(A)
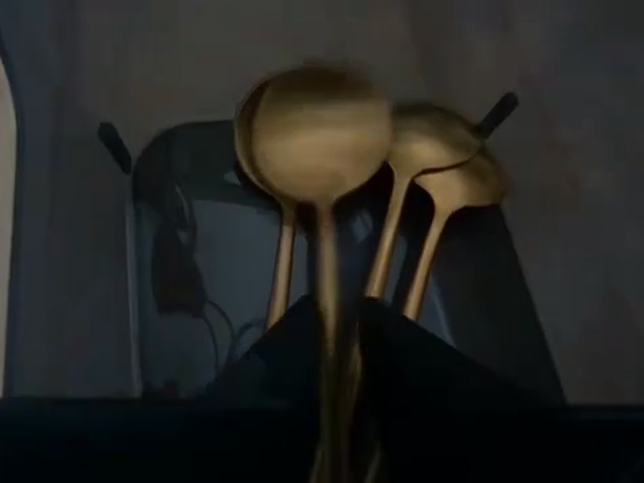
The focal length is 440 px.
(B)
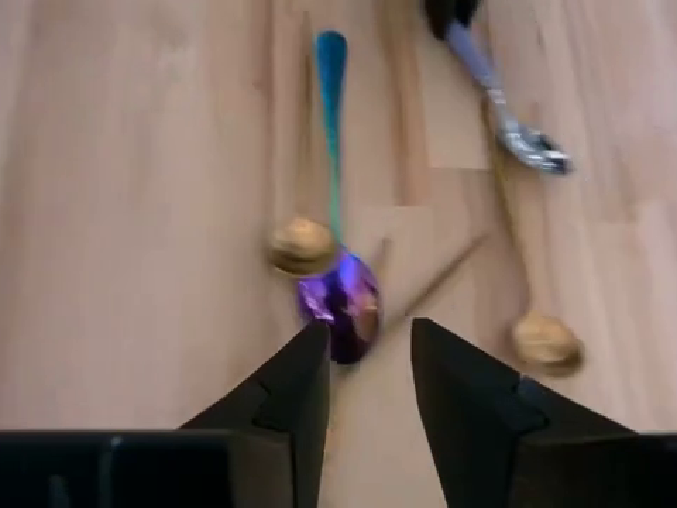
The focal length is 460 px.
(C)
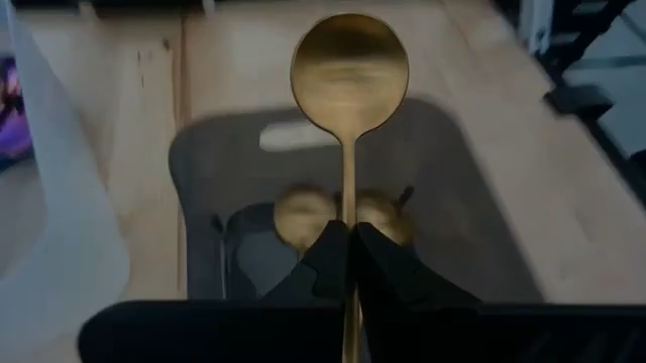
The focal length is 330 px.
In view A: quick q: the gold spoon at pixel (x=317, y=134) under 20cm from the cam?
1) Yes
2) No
1)
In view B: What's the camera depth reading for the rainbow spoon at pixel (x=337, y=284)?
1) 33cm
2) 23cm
2)
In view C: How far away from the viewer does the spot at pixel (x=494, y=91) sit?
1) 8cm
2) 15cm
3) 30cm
3)
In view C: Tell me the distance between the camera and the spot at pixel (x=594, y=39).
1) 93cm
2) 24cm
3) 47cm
3)
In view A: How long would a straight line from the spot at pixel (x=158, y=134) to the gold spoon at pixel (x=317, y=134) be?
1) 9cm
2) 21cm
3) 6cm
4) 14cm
3)
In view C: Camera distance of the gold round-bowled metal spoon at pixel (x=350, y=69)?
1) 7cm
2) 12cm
2)
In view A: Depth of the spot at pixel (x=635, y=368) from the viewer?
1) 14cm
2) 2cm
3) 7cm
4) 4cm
1)
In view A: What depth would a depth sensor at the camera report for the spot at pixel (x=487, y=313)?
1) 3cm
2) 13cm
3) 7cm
2)
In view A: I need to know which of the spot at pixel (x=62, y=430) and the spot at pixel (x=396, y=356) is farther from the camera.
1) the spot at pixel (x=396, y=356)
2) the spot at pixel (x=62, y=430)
1)
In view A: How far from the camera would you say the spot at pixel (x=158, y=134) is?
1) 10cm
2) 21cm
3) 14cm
3)
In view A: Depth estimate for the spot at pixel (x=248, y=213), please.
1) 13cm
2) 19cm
1)
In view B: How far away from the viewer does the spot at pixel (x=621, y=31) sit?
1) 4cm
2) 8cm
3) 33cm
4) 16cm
3)
